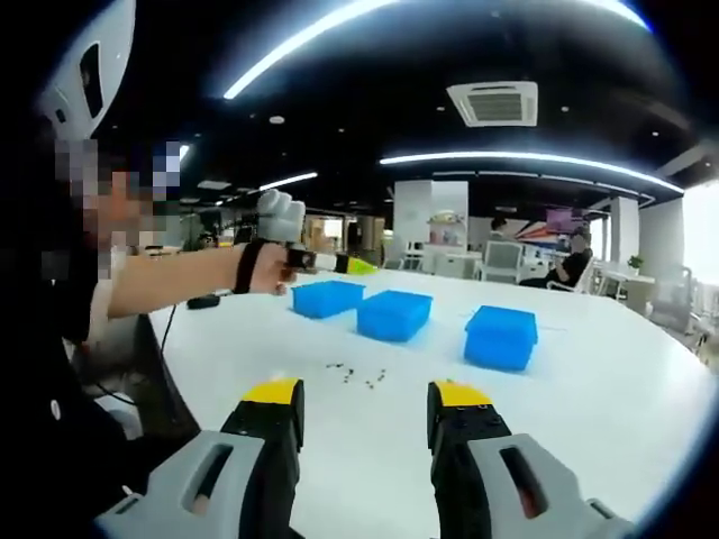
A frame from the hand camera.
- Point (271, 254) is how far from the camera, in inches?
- 12.1 in from the camera.
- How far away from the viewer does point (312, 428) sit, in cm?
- Point (312, 428) sits about 19.6 cm away.
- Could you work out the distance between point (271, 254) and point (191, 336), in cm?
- 24.8 cm or so.
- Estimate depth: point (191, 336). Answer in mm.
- The depth is 350 mm.
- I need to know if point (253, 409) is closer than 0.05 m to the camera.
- No
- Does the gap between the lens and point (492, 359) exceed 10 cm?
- Yes
